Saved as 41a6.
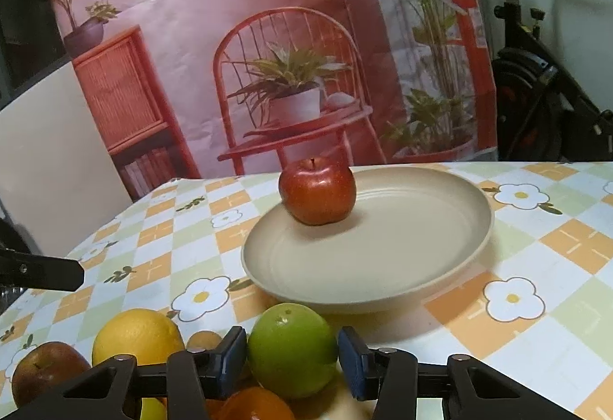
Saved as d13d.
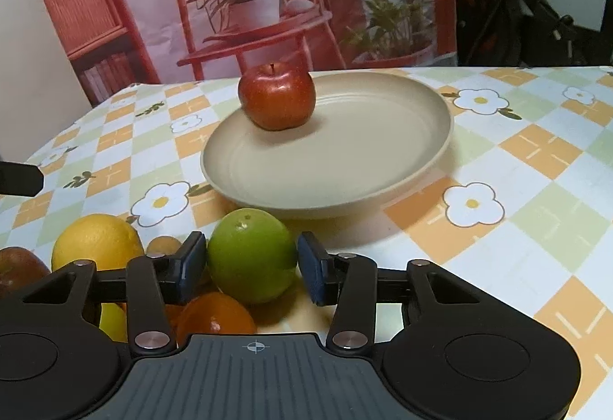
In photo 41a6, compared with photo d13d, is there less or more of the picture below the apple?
Less
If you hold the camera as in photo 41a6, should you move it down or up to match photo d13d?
Down
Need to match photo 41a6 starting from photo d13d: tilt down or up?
Up
